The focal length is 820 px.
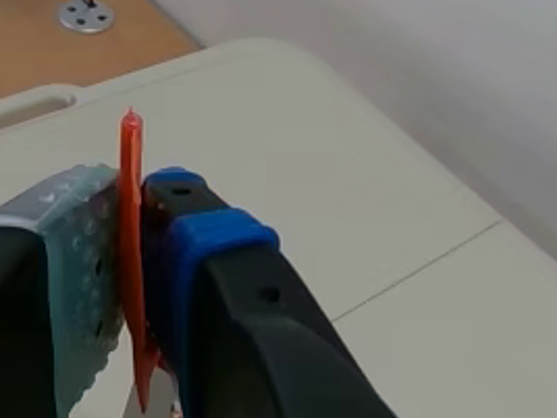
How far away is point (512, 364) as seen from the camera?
1.801ft

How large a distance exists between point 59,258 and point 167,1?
1041 mm

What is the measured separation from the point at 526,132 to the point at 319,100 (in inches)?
7.99

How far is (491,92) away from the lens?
30.24 inches

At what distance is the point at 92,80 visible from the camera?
0.986 meters

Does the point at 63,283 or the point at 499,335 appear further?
the point at 499,335

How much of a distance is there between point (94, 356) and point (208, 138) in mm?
521

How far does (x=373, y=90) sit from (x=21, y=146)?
1.382 feet

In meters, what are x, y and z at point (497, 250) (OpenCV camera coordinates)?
(0.160, 0.030, 0.616)

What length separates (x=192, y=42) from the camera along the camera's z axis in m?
1.079

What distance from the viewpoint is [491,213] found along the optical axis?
0.642 metres

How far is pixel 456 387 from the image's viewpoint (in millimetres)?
528

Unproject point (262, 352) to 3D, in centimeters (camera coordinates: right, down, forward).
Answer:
(-0.2, 1.4, 8.0)

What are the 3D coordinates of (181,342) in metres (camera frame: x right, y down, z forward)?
(-0.013, 0.017, 0.104)

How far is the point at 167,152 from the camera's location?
614 mm

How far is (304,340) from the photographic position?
83 millimetres

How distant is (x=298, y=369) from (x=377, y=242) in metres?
0.525

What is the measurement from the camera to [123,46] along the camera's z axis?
104.1 cm

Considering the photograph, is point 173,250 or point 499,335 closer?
point 173,250

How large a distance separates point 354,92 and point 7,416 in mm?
637
